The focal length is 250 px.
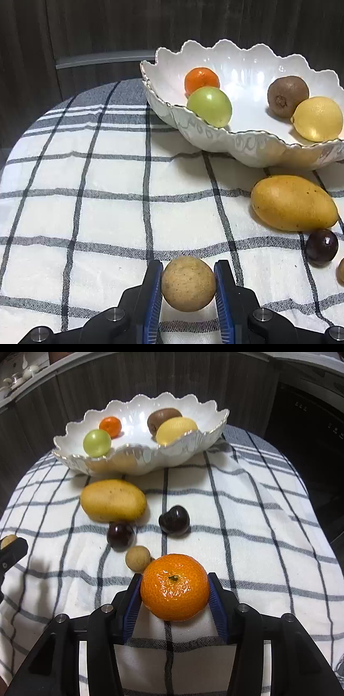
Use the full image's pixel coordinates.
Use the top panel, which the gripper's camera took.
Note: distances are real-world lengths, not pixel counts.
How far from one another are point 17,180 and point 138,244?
6.11 inches

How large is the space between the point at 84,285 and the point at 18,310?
5.6cm

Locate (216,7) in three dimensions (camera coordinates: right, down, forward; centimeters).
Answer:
(11.8, -48.5, 61.9)

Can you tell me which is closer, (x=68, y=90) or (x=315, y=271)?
(x=315, y=271)

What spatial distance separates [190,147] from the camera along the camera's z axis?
0.878ft

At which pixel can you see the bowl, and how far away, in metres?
[257, 152], 0.186 metres

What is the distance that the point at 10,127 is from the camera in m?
0.882

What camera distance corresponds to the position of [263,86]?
361 mm

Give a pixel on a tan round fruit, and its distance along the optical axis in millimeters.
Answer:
(188, 284), 95 millimeters

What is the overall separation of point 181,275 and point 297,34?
82.7 centimetres

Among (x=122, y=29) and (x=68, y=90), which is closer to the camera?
(x=122, y=29)

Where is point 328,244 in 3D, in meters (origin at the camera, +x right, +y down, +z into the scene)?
(0.115, 0.050, 0.154)

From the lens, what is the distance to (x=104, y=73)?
0.764 m

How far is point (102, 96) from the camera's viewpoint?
0.362m

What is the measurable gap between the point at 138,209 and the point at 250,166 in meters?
0.102

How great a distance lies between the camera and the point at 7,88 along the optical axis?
2.498 feet

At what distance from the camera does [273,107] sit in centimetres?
29.6

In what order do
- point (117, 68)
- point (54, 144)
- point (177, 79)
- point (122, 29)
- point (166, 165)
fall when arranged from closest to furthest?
point (166, 165) → point (54, 144) → point (177, 79) → point (122, 29) → point (117, 68)

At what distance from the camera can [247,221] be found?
193 millimetres
